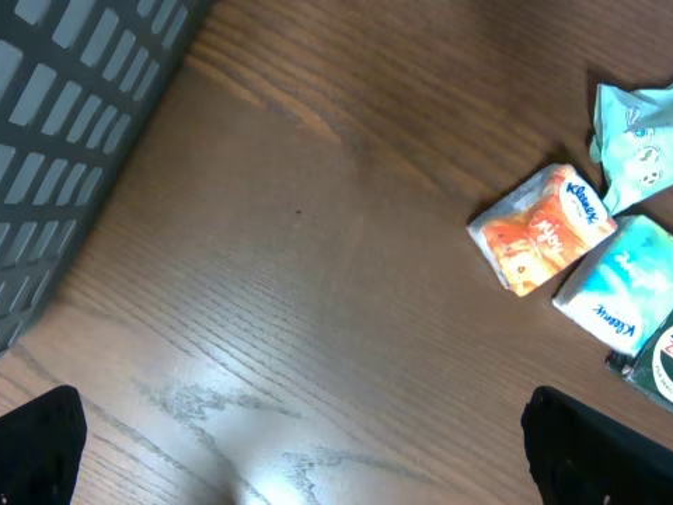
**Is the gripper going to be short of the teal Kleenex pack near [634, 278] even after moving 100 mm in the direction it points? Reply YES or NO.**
YES.

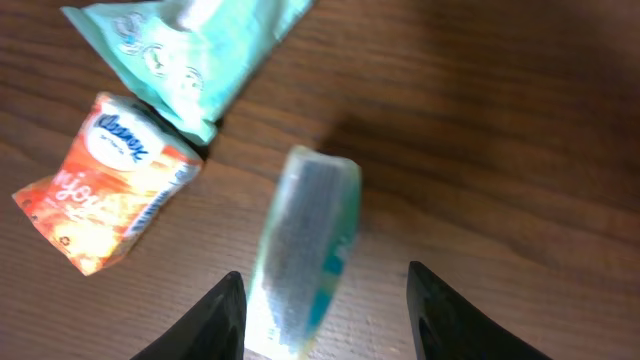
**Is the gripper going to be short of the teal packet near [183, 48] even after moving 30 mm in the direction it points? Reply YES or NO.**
YES.

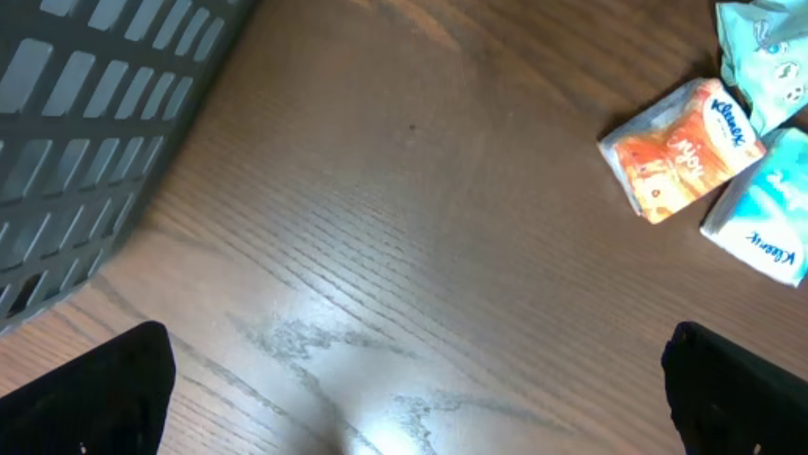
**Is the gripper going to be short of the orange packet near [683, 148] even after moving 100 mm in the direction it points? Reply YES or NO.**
YES.

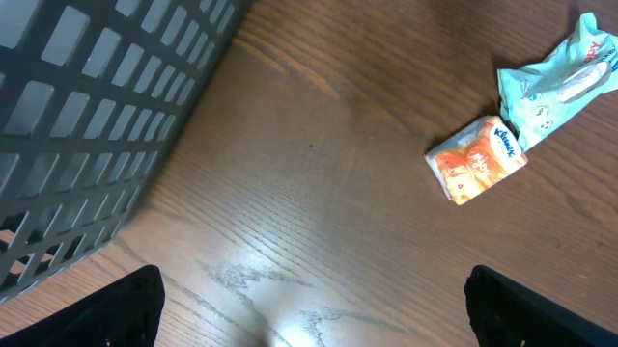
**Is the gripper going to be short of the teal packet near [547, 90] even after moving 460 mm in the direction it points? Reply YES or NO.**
NO.

